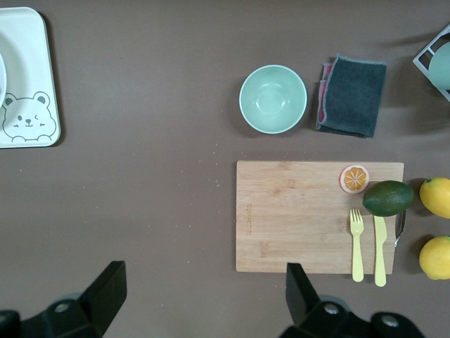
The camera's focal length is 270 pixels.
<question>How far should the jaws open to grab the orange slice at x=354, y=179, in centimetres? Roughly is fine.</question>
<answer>6 cm</answer>
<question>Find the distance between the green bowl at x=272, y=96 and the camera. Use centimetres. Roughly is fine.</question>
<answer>52 cm</answer>
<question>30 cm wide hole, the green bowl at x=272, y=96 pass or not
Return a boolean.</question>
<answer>True</answer>
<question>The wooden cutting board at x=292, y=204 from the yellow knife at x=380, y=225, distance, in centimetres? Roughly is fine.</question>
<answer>18 cm</answer>
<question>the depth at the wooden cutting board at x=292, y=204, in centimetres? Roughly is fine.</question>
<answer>55 cm</answer>
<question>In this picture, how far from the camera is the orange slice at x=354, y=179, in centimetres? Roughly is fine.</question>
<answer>54 cm</answer>
